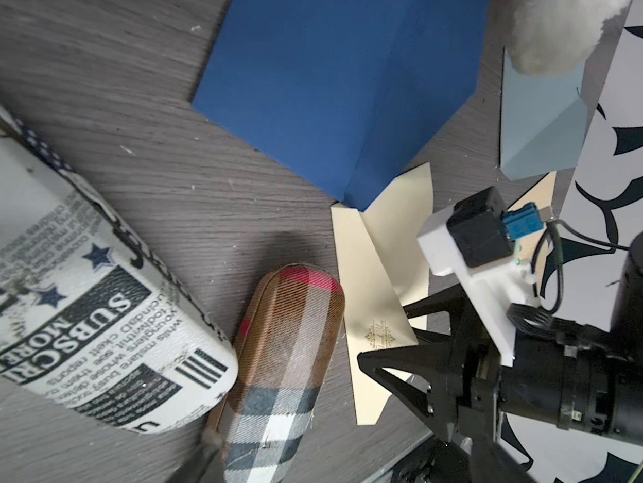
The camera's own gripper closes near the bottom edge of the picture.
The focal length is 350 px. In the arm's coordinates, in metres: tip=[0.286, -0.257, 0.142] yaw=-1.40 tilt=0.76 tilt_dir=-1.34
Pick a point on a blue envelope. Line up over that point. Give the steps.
Blue envelope: at (342, 70)
Where the gripper would land: (206, 328)
Offset right in the image ≈ 0.112 m
Offset up in the image ≈ 0.100 m
Image right, in the arm's axes = (cos(yaw), sin(yaw)) = (cos(-1.40), sin(-1.40)) = (0.170, -0.985)
Image up, in the arm's axes = (-sin(yaw), cos(yaw)) = (0.985, 0.170)
Move = offset right × image right + offset up × image up = 0.112 × (0.170, -0.985) + 0.100 × (0.985, 0.170) = (0.118, -0.093) m
Target = tip + move = (0.286, -0.257) + (0.118, -0.093) = (0.404, -0.350) m
Distance to move = √(0.118² + (-0.093)²) = 0.150 m
Already lined up (within 0.02 m)? 0.150 ≥ 0.02, so no
